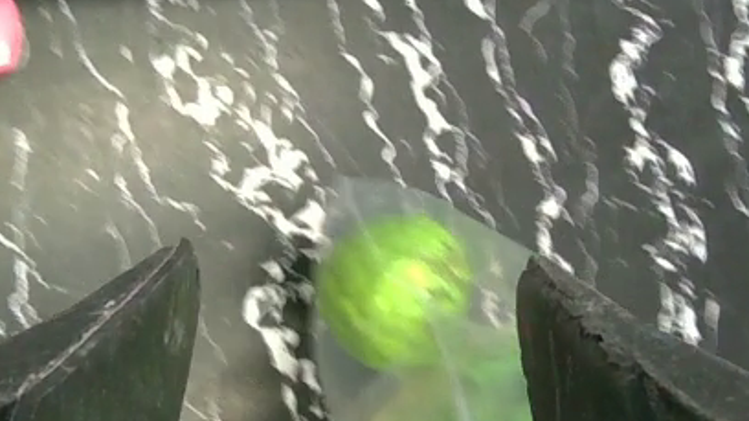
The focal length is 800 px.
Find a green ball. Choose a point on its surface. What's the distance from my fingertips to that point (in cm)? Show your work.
Where the fingertips would meet: at (353, 269), depth ≈ 14.9 cm
Green ball: at (391, 280), depth ≈ 34.4 cm
Ahead = object depth - fingertip depth = 34.4 - 14.9 = 19.5 cm
Right of the fingertips ≈ 1.4 cm
Down from the fingertips ≈ 2.9 cm
Total distance = √(ahead² + right² + down²) = √(19.5² + 1.4² + 2.9²) = 19.8 cm
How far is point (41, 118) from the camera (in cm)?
38.2
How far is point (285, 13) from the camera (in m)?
0.438
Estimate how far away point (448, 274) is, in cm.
35.4
